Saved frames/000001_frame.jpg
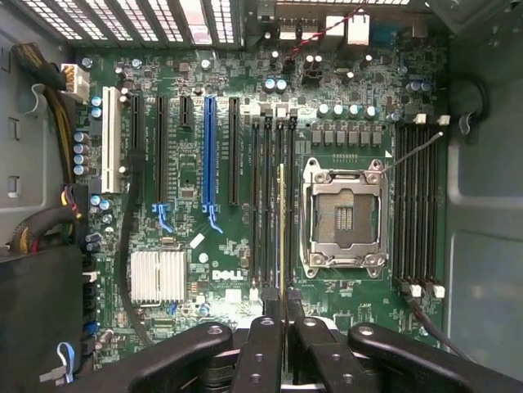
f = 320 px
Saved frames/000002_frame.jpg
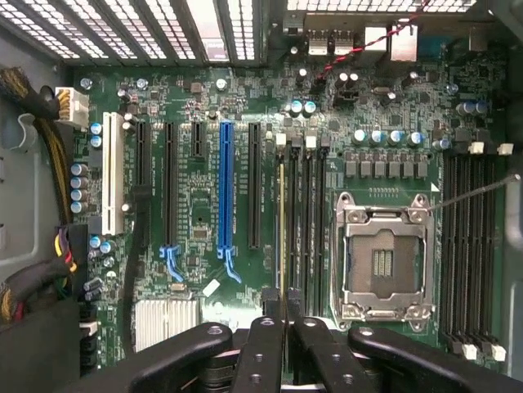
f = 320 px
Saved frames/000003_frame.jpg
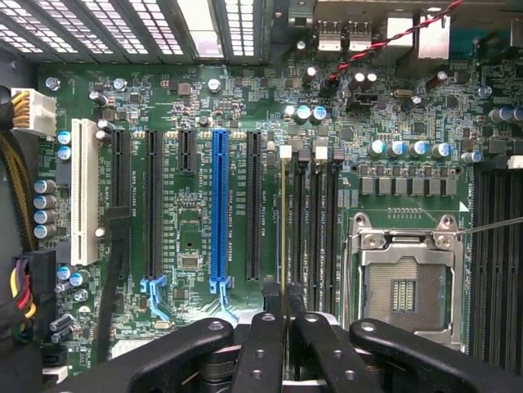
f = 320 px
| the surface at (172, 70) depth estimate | 0.202 m |
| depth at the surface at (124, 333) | 0.205 m |
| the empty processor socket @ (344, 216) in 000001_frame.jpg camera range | 0.280 m |
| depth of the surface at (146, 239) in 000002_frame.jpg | 0.237 m |
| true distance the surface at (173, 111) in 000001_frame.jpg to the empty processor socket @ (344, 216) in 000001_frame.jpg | 0.174 m |
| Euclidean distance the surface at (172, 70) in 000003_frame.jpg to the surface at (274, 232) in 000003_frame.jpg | 0.120 m |
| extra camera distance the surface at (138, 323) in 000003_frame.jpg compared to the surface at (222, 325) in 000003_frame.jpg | 0.103 m |
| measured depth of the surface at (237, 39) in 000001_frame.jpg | 0.260 m |
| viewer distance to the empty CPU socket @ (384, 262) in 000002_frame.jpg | 0.239 m |
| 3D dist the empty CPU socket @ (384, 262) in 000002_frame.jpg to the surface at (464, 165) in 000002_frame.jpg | 0.093 m |
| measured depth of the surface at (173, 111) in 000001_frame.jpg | 0.277 m |
